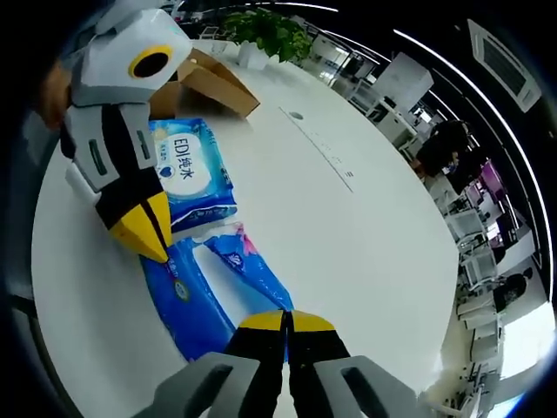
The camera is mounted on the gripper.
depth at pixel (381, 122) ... 2366mm
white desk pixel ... (348, 235)
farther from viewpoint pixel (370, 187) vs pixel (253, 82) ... pixel (253, 82)
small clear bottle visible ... nope
